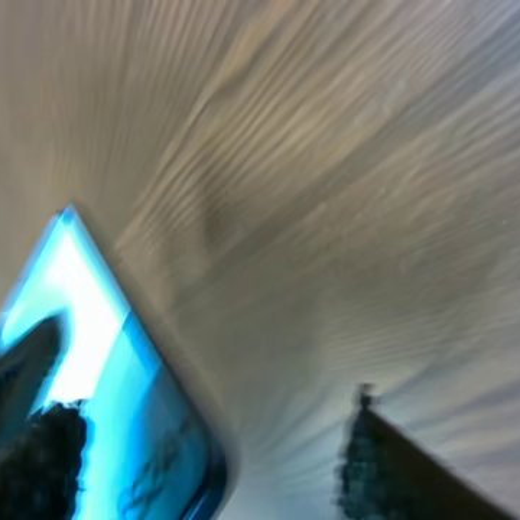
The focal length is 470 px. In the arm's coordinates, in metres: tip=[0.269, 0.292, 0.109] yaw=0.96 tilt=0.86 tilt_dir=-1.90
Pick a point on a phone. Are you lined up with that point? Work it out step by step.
Phone: at (153, 470)
Spot straight below the gripper: (220, 430)
Gap right in the picture ≈ -0.009 m
Gap up in the picture ≈ -0.014 m
Picture right, in the arm's axes = (cos(yaw), sin(yaw)) = (cos(0.96), sin(0.96)) = (0.574, 0.819)
Picture up, in the arm's axes = (-sin(yaw), cos(yaw)) = (-0.819, 0.574)
Move = gap right × picture right + gap up × picture up = -0.009 × (0.574, 0.819) + (-0.014) × (-0.819, 0.574) = (0.006, -0.015) m
Goal = tip + move = (0.269, 0.292) + (0.006, -0.015) = (0.275, 0.277) m
Distance to move = √(0.006² + (-0.015)²) = 0.016 m
Lined up (within 0.02 m)? 0.016 < 0.02, so yes
